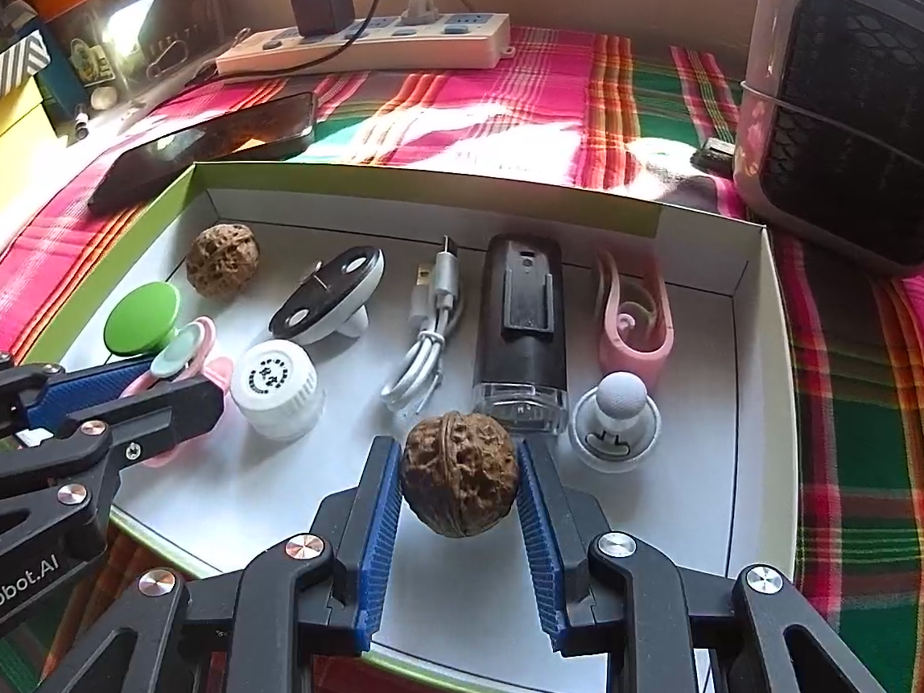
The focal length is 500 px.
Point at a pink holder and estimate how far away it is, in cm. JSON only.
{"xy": [631, 310], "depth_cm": 14.7}
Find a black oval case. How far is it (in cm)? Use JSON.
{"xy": [328, 294], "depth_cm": 15.6}
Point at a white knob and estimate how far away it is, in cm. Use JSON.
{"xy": [618, 410], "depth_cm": 11.1}
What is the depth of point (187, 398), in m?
0.13
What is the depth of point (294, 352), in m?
0.14
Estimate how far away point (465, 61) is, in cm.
31.8
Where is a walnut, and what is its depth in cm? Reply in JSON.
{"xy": [461, 475], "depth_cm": 10.4}
